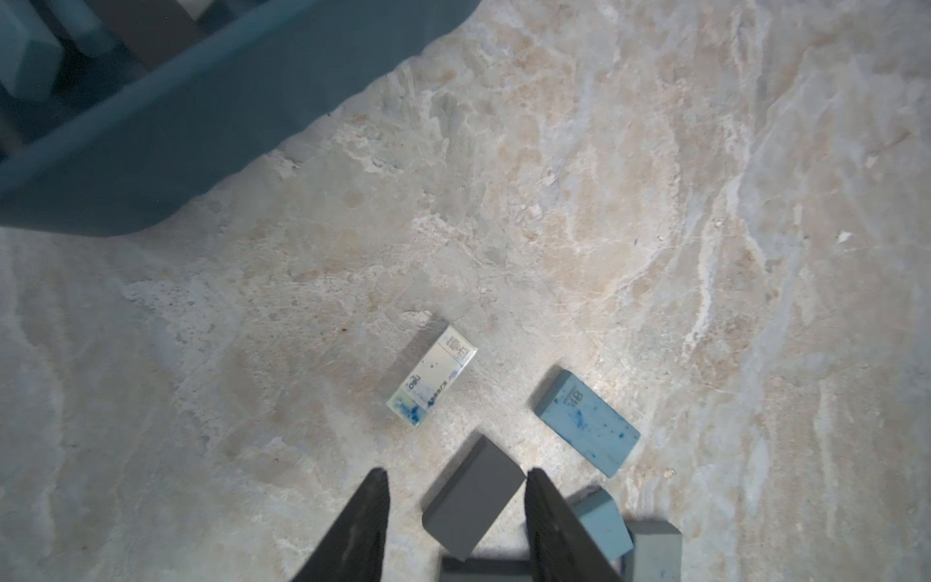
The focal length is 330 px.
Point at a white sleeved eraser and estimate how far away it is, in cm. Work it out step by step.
Pixel: (431, 376)
Edges: (400, 417), (464, 336)
Size in pixels = √((464 − 400)² + (417 − 336)²) = 103 px
True size ≈ 4.2 cm
Depth = focal length × true size ÷ size in pixels = 330 × 4.2 ÷ 103 = 13.5 cm
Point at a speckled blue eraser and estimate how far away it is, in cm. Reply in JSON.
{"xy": [587, 422], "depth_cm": 15.0}
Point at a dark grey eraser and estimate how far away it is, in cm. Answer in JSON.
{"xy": [474, 497], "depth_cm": 14.4}
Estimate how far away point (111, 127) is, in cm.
7.9
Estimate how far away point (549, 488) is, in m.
0.08
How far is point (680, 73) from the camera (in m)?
0.17
